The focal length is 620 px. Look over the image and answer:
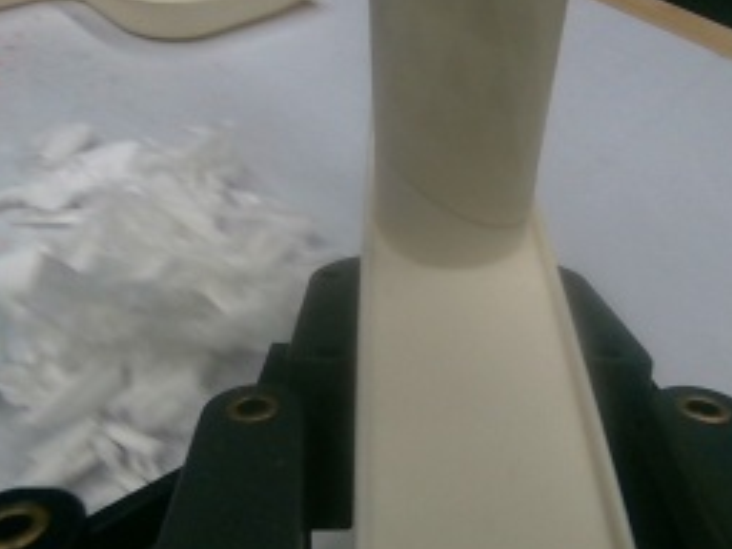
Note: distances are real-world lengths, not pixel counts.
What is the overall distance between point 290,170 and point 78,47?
0.124 meters

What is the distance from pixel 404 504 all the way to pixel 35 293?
0.156 metres

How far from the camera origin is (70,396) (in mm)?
163

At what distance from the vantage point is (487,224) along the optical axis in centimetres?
9.3

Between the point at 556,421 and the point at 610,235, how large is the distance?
0.173 meters

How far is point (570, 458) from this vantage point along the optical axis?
6.9cm

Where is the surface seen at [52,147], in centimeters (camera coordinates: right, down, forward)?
(-11.4, -4.6, 23.2)

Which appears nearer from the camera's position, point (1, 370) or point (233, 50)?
point (1, 370)

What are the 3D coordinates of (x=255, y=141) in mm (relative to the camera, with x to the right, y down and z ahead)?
(-43, -52, 246)

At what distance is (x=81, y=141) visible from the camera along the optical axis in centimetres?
23.6

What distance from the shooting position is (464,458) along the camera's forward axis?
70mm

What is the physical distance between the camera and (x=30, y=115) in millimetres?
244

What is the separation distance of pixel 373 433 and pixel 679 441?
0.111ft

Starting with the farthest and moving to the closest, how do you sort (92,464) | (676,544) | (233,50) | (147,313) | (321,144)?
(233,50)
(321,144)
(147,313)
(92,464)
(676,544)

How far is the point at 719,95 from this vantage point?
312mm

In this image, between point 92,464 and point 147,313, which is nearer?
point 92,464

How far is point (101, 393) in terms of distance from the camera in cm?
16.4
